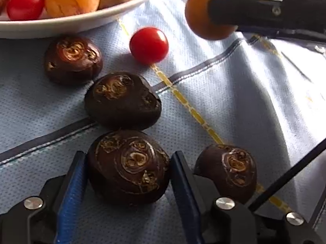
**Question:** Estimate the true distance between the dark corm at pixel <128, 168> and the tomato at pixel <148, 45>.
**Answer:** about 10.3 centimetres

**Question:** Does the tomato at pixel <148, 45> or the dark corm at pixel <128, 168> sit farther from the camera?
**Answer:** the tomato

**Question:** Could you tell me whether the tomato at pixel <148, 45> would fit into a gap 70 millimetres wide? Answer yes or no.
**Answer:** yes

